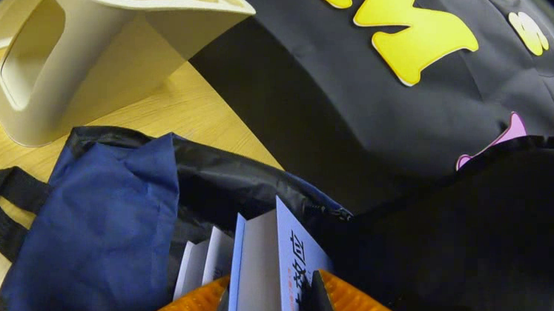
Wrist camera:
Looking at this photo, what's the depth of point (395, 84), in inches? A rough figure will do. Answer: About 16 inches
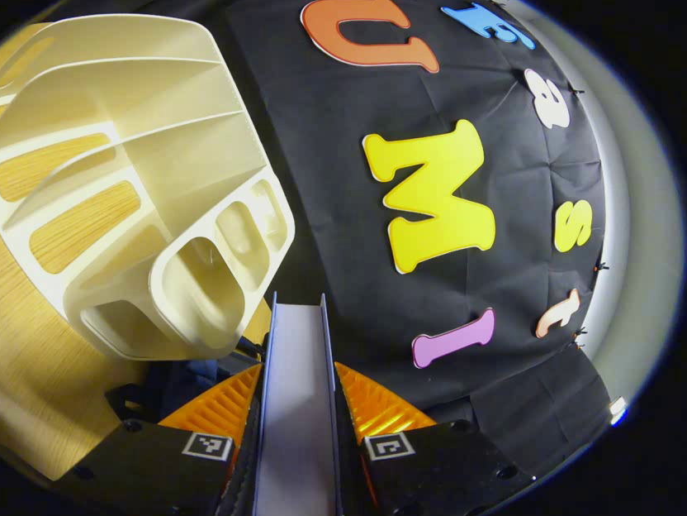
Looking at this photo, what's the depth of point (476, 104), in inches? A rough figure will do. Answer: About 18 inches
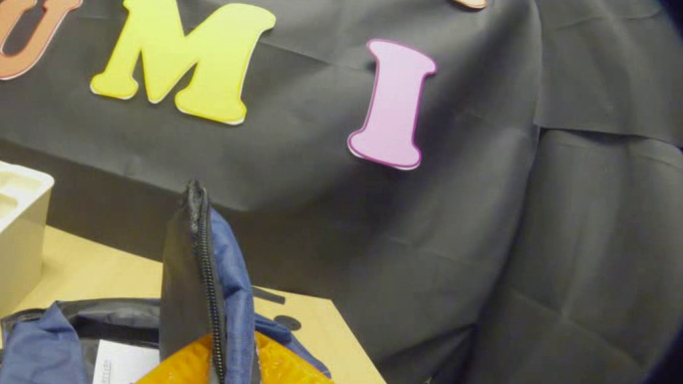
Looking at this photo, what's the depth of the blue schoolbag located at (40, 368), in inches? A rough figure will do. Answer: About 7 inches
